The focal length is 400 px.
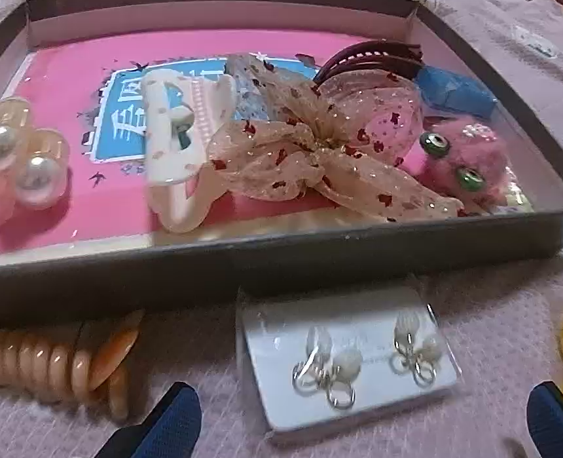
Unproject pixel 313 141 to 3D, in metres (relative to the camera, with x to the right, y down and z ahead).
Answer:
(0.011, -0.033, 0.150)

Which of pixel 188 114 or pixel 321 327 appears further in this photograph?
pixel 188 114

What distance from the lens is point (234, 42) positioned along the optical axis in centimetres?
24.8

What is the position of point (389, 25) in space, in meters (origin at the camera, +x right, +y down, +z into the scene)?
(0.078, -0.165, 0.285)

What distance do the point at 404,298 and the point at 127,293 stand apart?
3.58 inches

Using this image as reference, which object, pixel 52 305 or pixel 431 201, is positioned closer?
pixel 52 305

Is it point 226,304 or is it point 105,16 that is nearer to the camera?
point 226,304

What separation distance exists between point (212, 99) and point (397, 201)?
0.083 meters

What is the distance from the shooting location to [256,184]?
0.434 feet

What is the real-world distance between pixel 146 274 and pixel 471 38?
0.330 m

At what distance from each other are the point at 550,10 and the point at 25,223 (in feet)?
2.564

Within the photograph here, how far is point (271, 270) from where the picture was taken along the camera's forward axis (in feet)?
0.384

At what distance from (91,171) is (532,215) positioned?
0.587 feet

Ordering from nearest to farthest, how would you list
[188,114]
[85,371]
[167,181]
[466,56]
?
1. [85,371]
2. [167,181]
3. [188,114]
4. [466,56]

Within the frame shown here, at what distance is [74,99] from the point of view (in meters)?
0.194

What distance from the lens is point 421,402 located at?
0.115 m

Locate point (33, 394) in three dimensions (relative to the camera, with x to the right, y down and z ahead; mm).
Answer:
(-83, 48, 104)

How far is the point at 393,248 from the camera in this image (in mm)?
122

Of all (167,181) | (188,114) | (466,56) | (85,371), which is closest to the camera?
(85,371)

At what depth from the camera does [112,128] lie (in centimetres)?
18.1

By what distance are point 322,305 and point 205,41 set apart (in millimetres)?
202

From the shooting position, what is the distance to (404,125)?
16.6cm

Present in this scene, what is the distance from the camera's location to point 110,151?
170 mm
